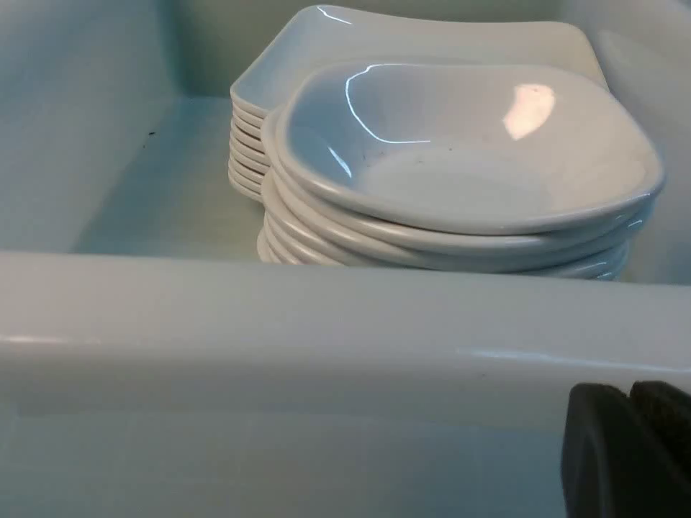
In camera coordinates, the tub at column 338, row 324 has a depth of 14 centimetres.
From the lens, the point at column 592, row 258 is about 19 centimetres away.
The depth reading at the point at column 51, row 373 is 13 centimetres.
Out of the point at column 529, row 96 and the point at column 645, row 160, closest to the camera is the point at column 645, row 160.
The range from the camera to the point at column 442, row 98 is 26 centimetres.
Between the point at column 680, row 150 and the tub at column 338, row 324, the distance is 28 centimetres.
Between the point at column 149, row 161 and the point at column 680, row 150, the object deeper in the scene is the point at column 149, row 161.
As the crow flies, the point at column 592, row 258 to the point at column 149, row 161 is 39 centimetres.
